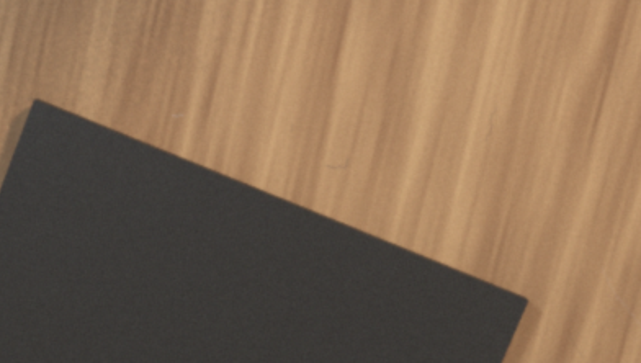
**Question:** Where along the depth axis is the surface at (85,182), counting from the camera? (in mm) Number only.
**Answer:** 189

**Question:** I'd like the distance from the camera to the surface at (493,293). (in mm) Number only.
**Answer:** 188

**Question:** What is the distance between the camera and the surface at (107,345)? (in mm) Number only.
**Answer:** 192

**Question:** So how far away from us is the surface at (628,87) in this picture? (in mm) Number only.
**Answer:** 188

